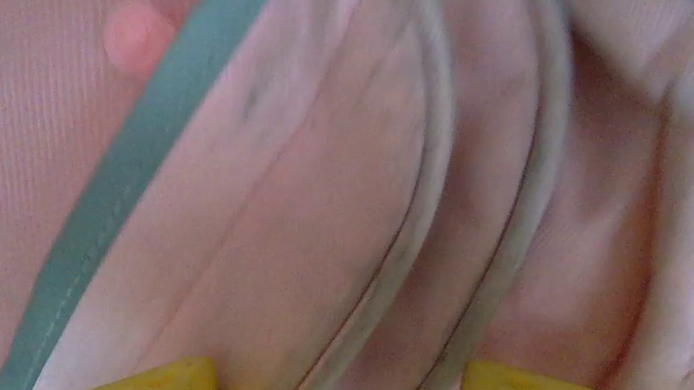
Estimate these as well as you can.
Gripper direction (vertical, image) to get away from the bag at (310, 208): down.
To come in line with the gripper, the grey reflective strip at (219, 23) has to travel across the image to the right.
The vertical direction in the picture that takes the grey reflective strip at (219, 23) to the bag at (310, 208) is down.
